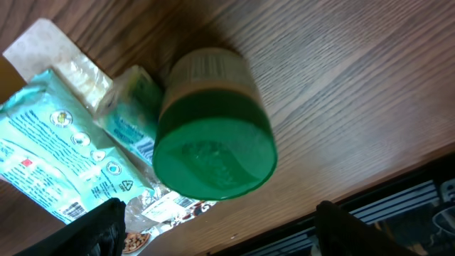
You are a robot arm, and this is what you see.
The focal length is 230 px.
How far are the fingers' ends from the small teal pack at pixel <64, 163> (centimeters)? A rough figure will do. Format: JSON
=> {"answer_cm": 15}
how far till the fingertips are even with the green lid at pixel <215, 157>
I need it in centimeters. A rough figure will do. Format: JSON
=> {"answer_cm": 3}
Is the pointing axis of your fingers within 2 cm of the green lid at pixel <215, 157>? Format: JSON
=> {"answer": true}
